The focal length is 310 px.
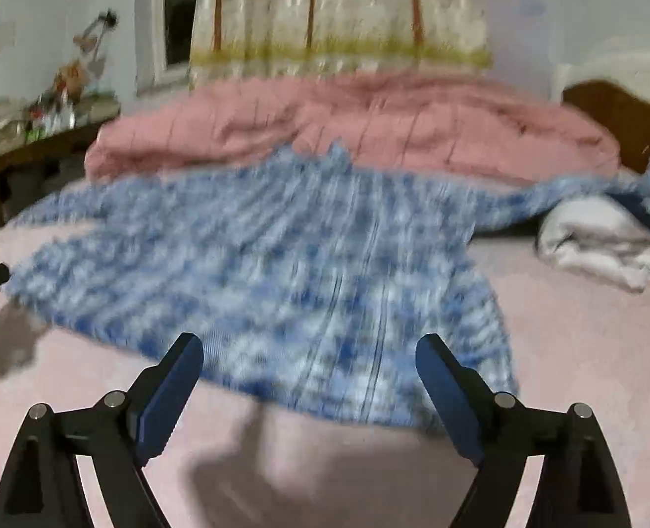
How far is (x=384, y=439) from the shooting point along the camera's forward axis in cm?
15.0

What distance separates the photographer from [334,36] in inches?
39.53

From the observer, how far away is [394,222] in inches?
16.13

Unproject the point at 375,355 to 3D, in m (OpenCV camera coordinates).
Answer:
(0.035, 0.062, 0.200)

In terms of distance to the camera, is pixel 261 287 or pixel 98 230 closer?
pixel 261 287

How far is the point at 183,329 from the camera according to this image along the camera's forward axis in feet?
0.709

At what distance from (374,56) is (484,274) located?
1096mm

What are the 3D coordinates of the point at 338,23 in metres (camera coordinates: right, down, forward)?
(0.071, -0.982, 0.965)

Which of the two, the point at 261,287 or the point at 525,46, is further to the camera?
the point at 525,46

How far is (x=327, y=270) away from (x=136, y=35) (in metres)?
1.813

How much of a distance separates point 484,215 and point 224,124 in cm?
64.9

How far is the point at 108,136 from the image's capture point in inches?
25.64

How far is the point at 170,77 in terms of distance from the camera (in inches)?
49.21

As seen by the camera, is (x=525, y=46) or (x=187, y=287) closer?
(x=187, y=287)

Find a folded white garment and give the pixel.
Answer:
[597, 241]

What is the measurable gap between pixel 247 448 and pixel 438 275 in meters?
0.233

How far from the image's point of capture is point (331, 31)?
99.4 cm

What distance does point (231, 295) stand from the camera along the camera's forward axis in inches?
10.43
